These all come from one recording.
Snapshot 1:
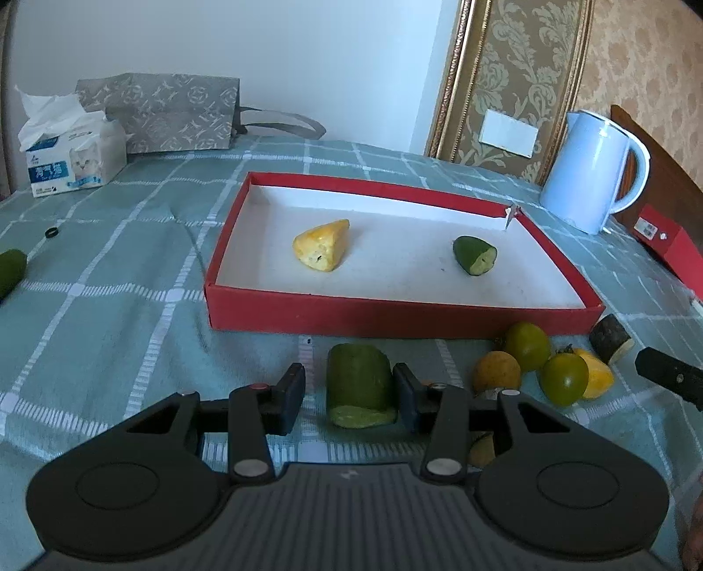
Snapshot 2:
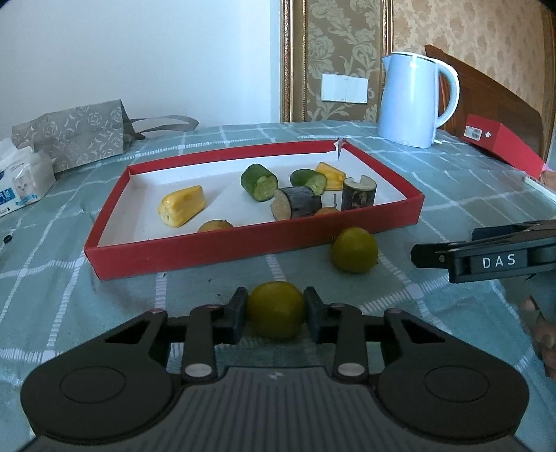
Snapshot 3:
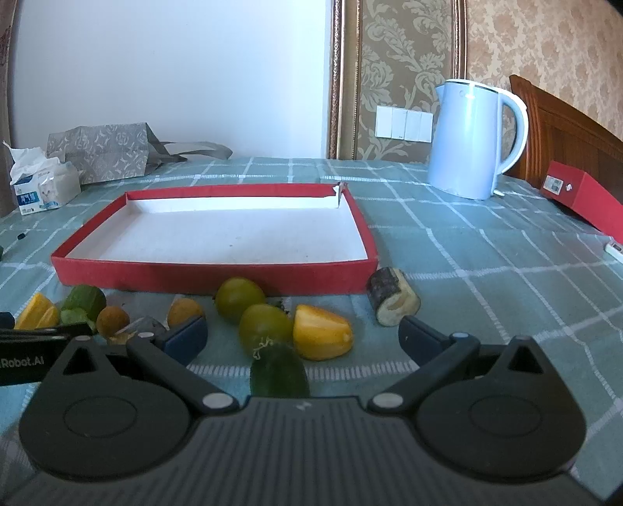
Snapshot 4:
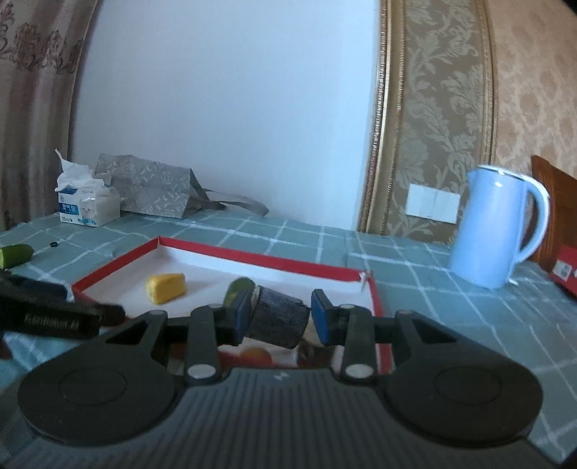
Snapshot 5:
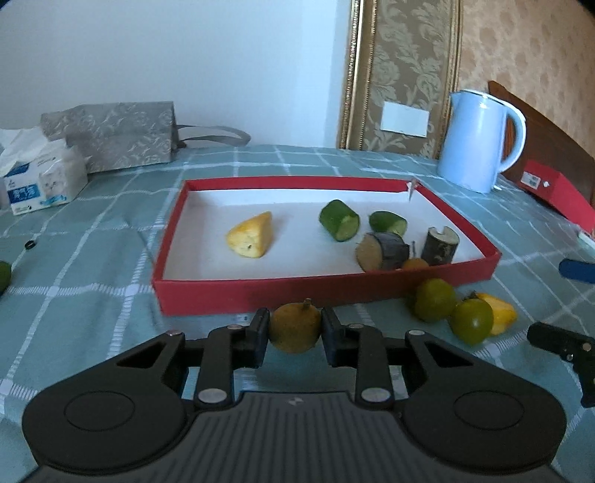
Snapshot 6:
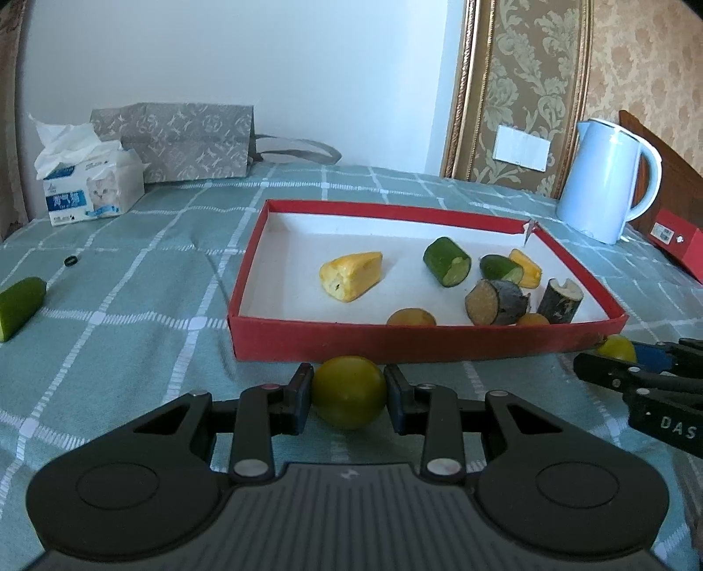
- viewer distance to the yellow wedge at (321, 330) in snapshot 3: 17.3 cm
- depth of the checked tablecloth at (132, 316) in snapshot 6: 19.8 cm
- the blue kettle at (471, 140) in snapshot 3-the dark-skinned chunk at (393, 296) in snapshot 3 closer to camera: the dark-skinned chunk
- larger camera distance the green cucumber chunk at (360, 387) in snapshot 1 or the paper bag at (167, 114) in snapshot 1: the paper bag
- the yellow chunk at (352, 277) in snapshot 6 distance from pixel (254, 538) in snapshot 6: 19.4 cm
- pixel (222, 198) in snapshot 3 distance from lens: 37.7 cm
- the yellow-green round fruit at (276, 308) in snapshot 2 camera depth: 12.5 cm
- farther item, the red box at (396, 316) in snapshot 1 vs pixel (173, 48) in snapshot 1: pixel (173, 48) in snapshot 1
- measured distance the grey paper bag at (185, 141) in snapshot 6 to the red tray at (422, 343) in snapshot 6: 45.8 cm
